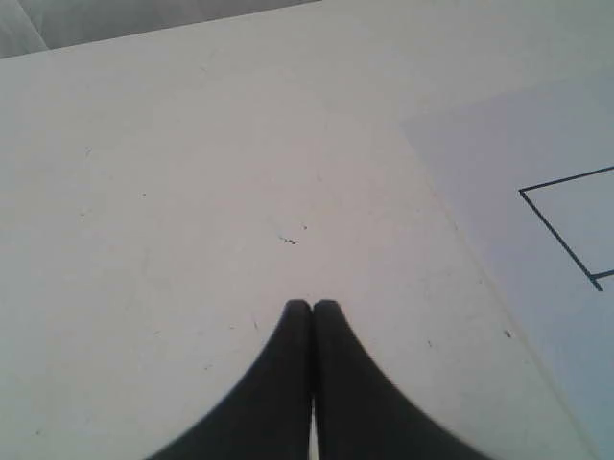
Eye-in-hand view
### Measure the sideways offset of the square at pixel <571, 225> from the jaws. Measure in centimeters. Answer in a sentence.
Compared with the fingertips, the square at pixel <571, 225> sits off to the side by 16.3 centimeters right.

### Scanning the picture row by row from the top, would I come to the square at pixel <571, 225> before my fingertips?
Yes.

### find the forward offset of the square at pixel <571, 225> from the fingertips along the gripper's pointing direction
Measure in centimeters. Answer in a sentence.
Along the gripper's pointing direction, the square at pixel <571, 225> lies ahead of the fingertips by 17.3 centimeters.

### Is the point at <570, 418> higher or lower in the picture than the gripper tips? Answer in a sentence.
In the picture, the point at <570, 418> appears lower than the gripper tips.

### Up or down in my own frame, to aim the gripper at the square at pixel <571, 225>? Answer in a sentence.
For pointing at the square at pixel <571, 225>, the required vertical shift in the gripper frame is down.

